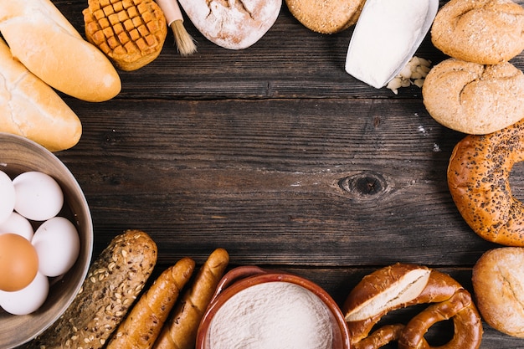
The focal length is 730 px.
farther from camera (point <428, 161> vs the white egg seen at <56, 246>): Point <428, 161>.
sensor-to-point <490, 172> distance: 75.1 cm.
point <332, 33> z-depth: 77.1 cm.
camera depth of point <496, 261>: 76.3 cm.
